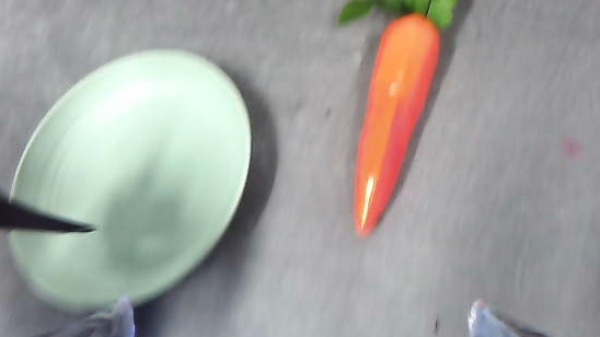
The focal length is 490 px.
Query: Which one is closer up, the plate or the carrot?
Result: The carrot.
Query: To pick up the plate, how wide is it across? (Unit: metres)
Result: Approx. 0.203 m.
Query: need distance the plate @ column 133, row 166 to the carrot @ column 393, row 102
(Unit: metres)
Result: Approx. 0.210 m.
